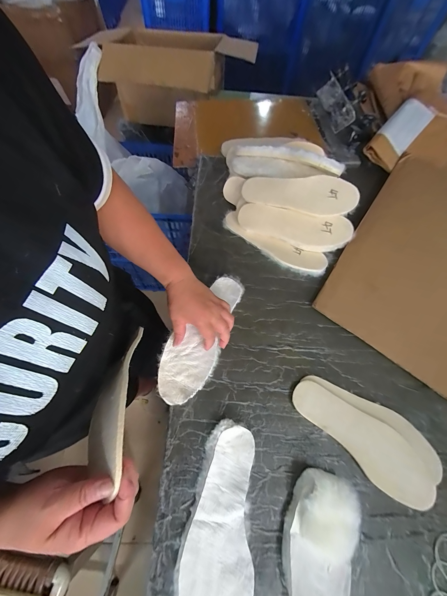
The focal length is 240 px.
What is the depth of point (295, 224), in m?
0.538
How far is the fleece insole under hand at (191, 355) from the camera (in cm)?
46.0
